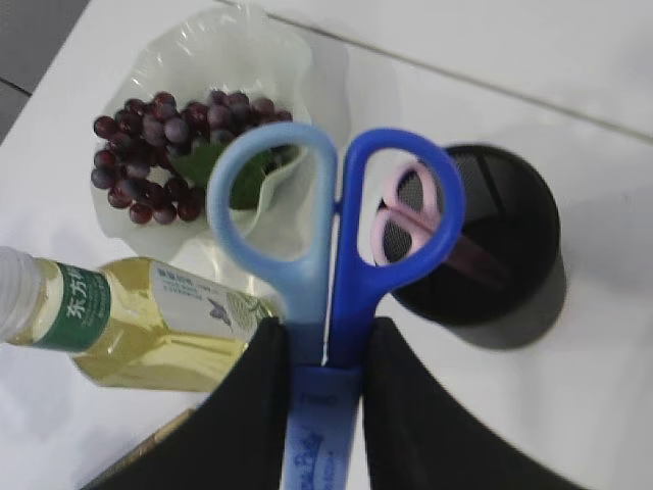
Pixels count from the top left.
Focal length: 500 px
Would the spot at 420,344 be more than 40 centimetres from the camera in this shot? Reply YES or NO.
NO

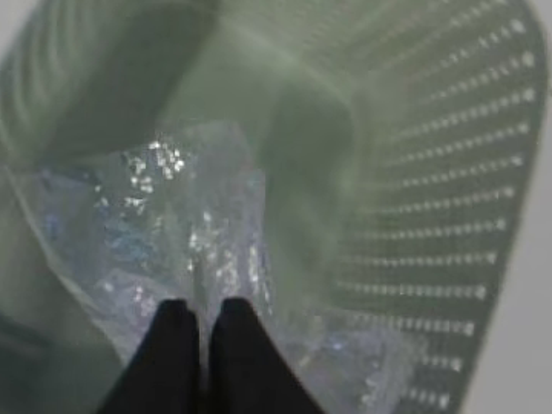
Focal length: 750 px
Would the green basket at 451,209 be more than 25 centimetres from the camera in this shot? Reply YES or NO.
YES

